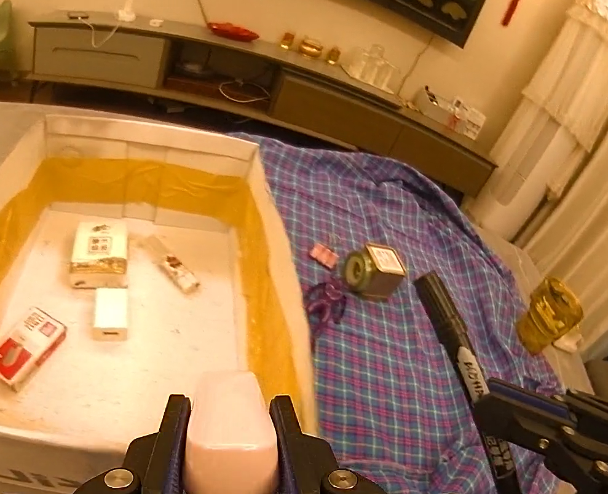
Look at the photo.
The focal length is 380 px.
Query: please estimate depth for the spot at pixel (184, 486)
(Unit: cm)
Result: ~7.7 cm.
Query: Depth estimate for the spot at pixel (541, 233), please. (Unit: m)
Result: ~1.891 m.
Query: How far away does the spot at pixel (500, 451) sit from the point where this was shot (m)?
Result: ~0.149 m.
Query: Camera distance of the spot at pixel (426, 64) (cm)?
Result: ~178.4 cm.
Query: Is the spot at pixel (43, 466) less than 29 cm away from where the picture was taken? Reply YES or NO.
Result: YES.
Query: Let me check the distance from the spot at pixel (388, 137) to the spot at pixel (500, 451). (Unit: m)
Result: ~1.660 m.
